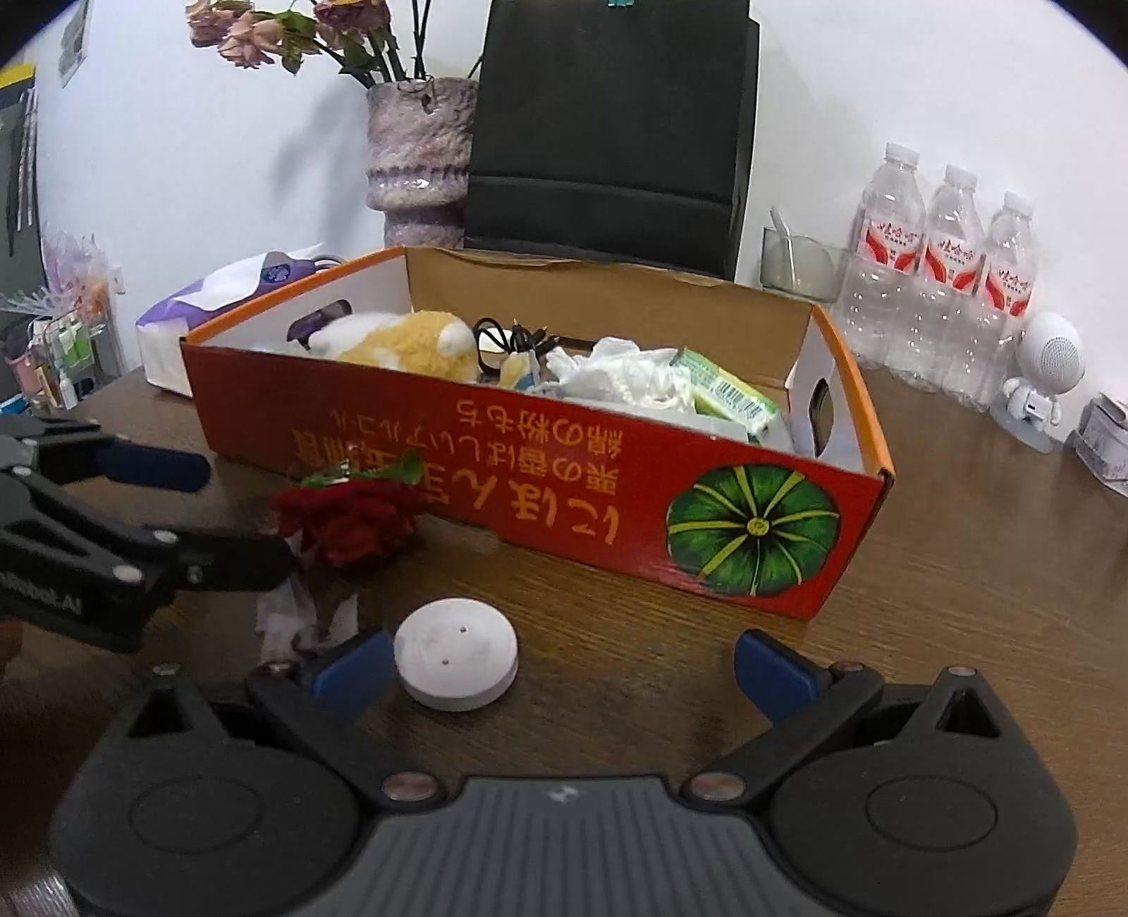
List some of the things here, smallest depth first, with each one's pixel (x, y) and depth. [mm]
- white round disc: [452, 654], 158 mm
- red cardboard box: [742, 523], 167 mm
- crumpled white tissue: [287, 615], 169 mm
- red artificial rose: [351, 521], 174 mm
- crumpled white tissue: [616, 370], 228 mm
- yellow and white plush toy: [437, 344], 251 mm
- purple tissue pack: [159, 331], 282 mm
- clear plastic bottle: [888, 234], 350 mm
- clear plastic bottle: [919, 355], 409 mm
- stone flower vase: [419, 132], 409 mm
- glass cup: [819, 268], 419 mm

